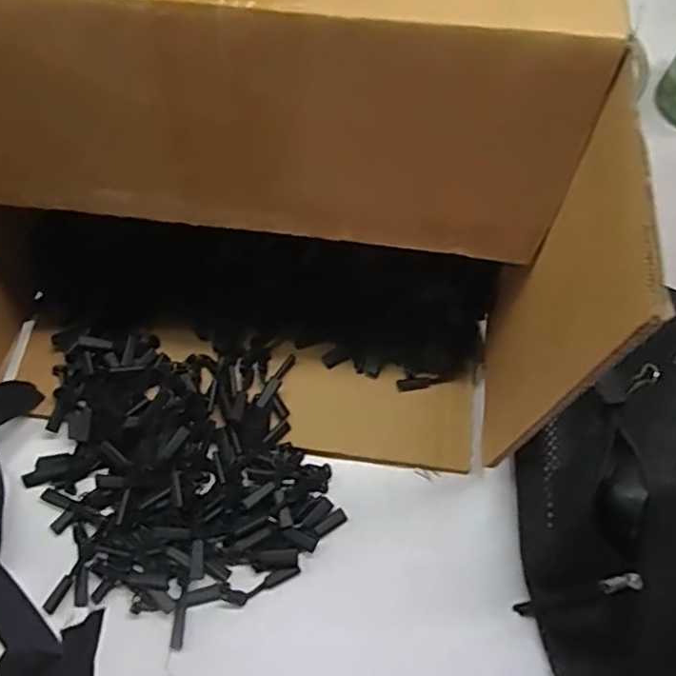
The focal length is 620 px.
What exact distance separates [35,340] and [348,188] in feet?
0.936

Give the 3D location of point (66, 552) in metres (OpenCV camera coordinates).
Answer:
(-0.181, 0.142, 0.403)

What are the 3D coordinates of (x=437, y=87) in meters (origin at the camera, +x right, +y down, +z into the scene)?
(0.044, -0.113, 0.280)

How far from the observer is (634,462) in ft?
1.113

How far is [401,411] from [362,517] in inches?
3.10

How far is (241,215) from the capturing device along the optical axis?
1.124 feet

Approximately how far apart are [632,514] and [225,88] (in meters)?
0.297

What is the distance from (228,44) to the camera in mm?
268

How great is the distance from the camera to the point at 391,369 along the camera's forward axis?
1.490 ft

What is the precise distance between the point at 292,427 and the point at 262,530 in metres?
0.074

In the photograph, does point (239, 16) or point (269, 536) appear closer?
point (239, 16)

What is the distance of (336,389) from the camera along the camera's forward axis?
1.476ft

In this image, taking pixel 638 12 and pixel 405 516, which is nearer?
pixel 405 516

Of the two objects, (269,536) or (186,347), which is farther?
(186,347)

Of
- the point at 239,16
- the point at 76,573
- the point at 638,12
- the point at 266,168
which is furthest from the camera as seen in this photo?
the point at 638,12

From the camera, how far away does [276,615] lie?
1.303 feet

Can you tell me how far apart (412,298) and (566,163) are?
165 millimetres

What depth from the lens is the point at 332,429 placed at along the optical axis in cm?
44.0

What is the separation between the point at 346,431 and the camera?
44.1 centimetres

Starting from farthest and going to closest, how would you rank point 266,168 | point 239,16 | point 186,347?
1. point 186,347
2. point 266,168
3. point 239,16

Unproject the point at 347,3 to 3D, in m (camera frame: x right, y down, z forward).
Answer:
(0.003, -0.141, 0.259)

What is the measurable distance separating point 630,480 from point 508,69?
217 mm

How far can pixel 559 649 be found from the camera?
0.383 meters
